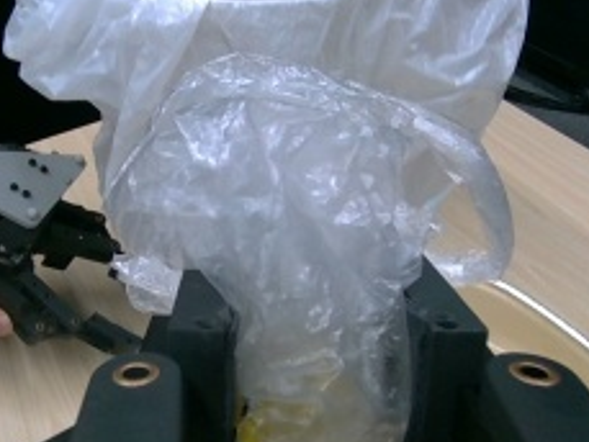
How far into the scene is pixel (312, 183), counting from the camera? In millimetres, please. It's 93 mm away.
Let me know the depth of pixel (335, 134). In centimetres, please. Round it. Estimated at 10 cm.
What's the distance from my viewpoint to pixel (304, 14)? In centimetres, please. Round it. 22 cm.
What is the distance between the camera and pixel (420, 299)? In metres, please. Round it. I'd say 0.09 m.
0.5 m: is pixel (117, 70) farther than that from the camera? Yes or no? no
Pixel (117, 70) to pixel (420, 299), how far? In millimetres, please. Looks like 194 mm.
